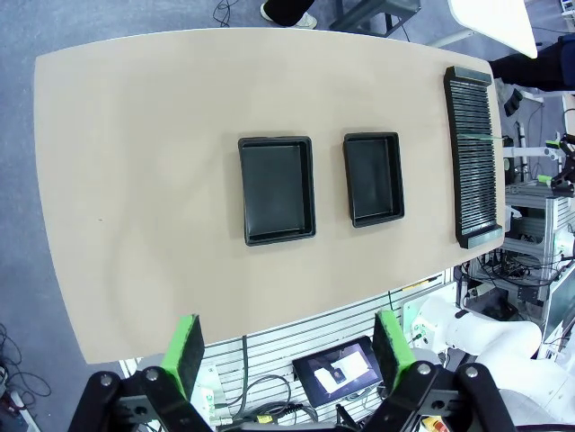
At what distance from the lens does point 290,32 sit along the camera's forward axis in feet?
1.885

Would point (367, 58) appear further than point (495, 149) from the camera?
No

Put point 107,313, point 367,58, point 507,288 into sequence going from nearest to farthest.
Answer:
point 107,313 < point 367,58 < point 507,288

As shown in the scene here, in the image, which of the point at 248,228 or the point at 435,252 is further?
the point at 435,252

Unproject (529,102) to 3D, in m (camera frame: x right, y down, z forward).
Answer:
(2.297, -1.113, 2.307)

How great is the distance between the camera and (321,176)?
0.638m

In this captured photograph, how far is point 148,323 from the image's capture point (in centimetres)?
55.2

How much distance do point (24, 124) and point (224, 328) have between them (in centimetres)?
133.2

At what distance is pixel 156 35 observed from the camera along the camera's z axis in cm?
48.8

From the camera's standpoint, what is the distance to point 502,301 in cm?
234.6

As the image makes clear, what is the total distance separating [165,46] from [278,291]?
517mm

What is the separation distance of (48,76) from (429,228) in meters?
0.901

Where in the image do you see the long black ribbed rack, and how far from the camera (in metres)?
(474, 157), 0.771 metres

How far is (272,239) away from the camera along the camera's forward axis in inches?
23.19

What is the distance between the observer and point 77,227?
0.486 m

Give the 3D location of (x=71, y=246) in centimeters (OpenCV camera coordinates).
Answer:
(-38.4, 4.7, 48.5)

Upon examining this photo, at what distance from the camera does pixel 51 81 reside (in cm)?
43.0

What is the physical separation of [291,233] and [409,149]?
35.0 cm
